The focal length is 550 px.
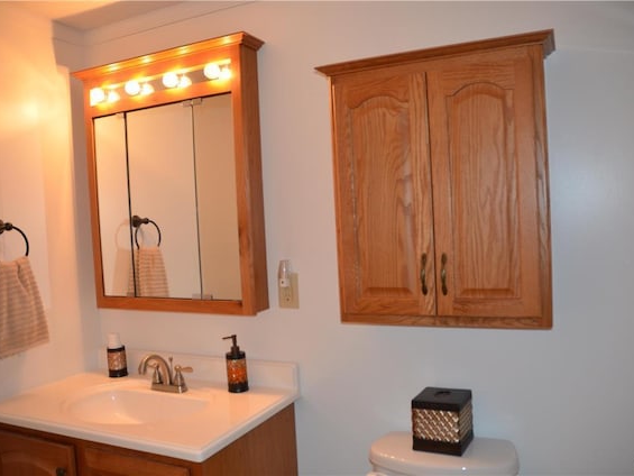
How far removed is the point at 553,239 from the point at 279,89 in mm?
1113

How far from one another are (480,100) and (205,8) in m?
1.27

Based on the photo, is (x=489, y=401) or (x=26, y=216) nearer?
(x=489, y=401)

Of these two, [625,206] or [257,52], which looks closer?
[625,206]

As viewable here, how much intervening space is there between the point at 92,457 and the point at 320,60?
62.2 inches

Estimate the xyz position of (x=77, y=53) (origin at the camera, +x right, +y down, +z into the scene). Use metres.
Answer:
(-1.10, -0.85, 2.54)

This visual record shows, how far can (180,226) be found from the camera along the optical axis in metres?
2.25

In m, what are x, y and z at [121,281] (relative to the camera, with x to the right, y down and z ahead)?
(-0.84, 0.19, 2.39)

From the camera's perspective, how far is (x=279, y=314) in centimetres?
214

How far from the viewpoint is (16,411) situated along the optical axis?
2.01 metres

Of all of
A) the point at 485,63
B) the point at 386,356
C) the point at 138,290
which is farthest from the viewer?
the point at 138,290

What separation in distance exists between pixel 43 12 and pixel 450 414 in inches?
88.1

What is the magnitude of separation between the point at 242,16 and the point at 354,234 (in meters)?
1.06

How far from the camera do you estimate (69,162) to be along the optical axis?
2478 millimetres

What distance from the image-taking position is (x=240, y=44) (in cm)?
204

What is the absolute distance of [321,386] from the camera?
2.07 meters

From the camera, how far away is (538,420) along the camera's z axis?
1.73 meters

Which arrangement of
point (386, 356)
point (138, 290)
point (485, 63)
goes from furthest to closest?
1. point (138, 290)
2. point (386, 356)
3. point (485, 63)

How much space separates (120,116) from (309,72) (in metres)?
0.87

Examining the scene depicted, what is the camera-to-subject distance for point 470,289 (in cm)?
158

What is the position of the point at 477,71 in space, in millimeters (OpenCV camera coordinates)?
(448, -465, 1542)

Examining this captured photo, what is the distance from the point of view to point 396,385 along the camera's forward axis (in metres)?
1.93

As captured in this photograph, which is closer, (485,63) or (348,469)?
(485,63)
